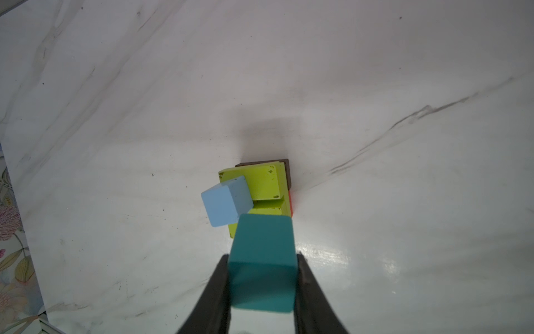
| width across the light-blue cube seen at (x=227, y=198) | 4 cm |
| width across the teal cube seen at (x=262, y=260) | 3 cm |
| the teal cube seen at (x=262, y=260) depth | 8 cm |
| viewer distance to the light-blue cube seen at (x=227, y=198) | 15 cm |
